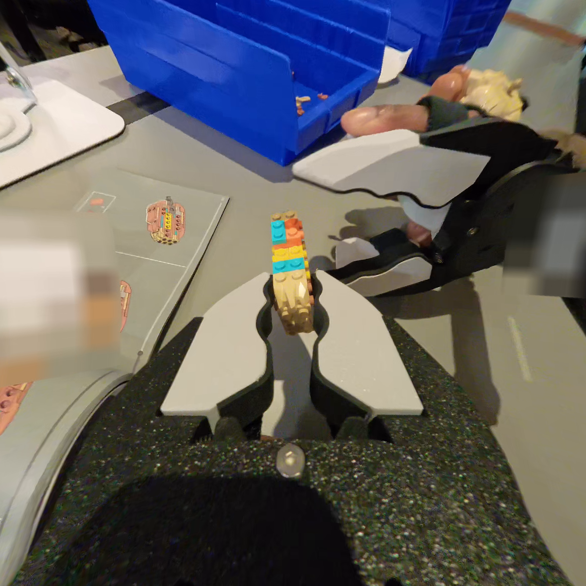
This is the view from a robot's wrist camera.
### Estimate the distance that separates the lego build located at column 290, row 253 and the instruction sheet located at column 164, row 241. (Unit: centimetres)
Approx. 14.6cm

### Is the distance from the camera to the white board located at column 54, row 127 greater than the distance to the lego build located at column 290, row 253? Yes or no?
Yes

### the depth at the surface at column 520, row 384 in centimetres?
Approx. 19.5cm

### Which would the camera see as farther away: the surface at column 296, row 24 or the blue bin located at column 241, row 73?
The surface at column 296, row 24

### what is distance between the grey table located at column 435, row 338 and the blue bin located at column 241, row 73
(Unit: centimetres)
Approx. 29.3cm

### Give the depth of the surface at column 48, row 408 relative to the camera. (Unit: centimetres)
Approx. 11.5cm

